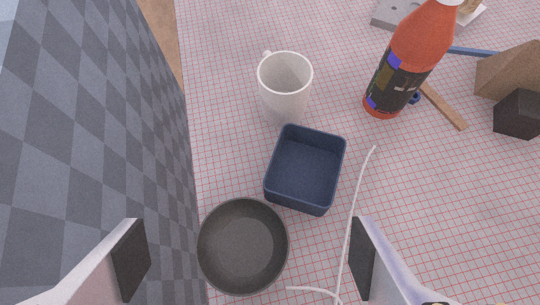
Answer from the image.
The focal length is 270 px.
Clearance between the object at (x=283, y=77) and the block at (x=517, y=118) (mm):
275 millimeters
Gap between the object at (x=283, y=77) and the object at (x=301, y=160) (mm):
18 millimeters
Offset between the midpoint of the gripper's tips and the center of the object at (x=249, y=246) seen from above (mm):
33 millimeters
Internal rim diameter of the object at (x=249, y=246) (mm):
102 millimeters
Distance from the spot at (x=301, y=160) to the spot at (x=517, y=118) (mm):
292 millimeters
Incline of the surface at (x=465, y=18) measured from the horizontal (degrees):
0 degrees
